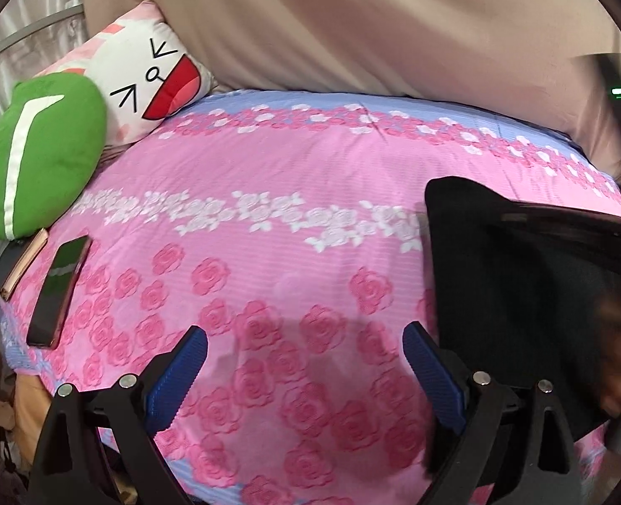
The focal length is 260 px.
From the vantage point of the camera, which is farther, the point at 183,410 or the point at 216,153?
the point at 216,153

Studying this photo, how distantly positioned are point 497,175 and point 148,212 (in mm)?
486

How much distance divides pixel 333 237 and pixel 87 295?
0.883 feet

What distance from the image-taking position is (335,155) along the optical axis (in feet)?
1.075

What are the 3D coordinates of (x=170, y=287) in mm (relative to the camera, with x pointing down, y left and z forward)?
(31, 126, 207)

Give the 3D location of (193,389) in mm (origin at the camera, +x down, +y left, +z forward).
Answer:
(96, 81, 149)

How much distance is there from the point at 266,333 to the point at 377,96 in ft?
1.771

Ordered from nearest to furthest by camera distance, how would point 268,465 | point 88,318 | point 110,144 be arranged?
point 268,465
point 88,318
point 110,144

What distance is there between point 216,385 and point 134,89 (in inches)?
22.84

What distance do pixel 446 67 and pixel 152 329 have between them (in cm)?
59.3

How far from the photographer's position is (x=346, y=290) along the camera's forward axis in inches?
7.76

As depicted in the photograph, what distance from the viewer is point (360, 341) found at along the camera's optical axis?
172mm

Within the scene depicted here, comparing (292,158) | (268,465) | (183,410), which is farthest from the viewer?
(292,158)

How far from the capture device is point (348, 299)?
0.192m

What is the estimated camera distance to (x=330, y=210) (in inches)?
10.15

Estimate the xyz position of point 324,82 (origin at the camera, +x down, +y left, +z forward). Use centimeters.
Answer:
(-37.6, -3.5, 48.2)

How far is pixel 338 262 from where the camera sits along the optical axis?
21.6cm

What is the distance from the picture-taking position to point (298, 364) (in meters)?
0.163

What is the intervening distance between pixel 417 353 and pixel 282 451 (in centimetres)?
10.3

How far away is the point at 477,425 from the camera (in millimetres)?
46

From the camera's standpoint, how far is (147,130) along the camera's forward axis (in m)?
0.458

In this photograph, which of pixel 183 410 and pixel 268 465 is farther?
pixel 183 410

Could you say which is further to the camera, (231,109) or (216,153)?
(231,109)
